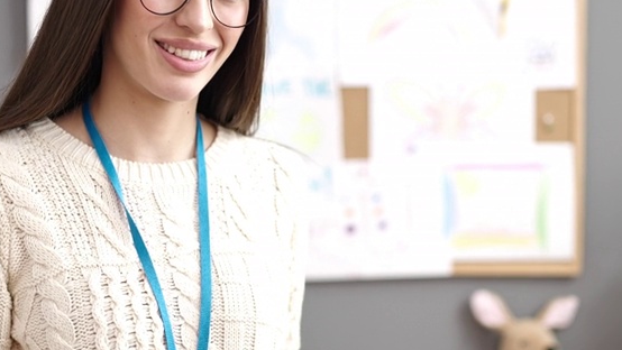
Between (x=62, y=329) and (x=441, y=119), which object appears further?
(x=441, y=119)

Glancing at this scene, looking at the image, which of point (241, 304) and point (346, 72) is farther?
point (346, 72)

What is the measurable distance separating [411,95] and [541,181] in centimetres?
36

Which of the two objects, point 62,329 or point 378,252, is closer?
point 62,329

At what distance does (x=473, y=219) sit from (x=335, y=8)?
0.58 m

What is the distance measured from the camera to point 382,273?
2579 millimetres

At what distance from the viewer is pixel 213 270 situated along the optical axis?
1.30 m

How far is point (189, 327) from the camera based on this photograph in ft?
4.14

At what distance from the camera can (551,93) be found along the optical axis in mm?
2568

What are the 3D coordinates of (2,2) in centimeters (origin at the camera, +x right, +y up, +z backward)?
(-69, 38, -261)

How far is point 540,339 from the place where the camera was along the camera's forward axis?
8.12 feet

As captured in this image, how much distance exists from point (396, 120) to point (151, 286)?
140 cm

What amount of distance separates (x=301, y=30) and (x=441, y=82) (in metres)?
0.34

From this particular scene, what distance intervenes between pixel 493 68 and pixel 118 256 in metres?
1.50

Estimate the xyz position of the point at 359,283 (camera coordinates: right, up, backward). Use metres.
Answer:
(0.12, -0.25, -2.60)

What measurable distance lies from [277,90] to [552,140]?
65cm

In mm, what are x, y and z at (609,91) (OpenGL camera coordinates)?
(702, 198, -2584)

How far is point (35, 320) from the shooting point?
121 centimetres

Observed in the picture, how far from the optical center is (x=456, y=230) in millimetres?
2579

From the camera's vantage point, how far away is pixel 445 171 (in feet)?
8.45

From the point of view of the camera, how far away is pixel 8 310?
1.21 meters
